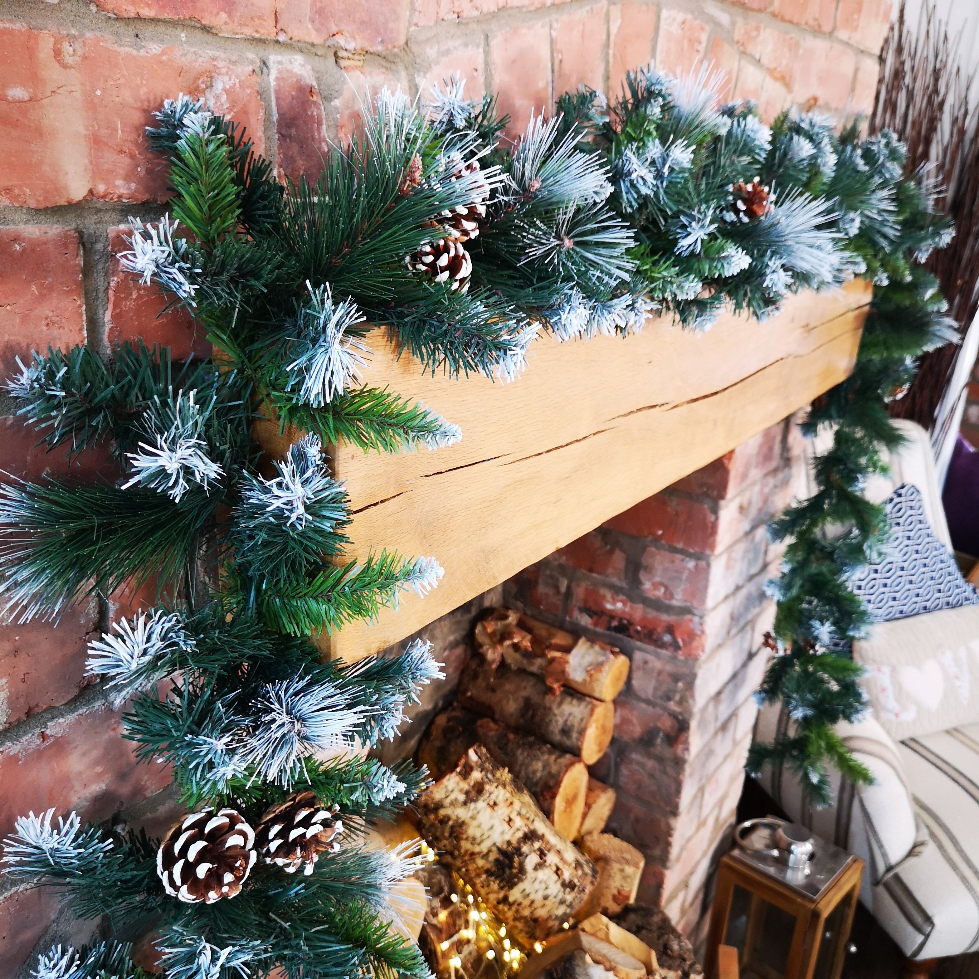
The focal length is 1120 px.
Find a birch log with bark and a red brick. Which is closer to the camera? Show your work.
Birch log with bark: at (504, 847), depth ≈ 128.1 cm
Red brick: at (634, 620), depth ≈ 148.2 cm
Depths: 128.1 < 148.2
Closer to the camera: birch log with bark
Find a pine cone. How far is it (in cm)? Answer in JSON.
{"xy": [206, 856], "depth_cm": 70.3}
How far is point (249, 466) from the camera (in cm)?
72.4
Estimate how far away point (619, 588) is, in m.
1.487
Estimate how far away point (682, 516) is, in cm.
142.3
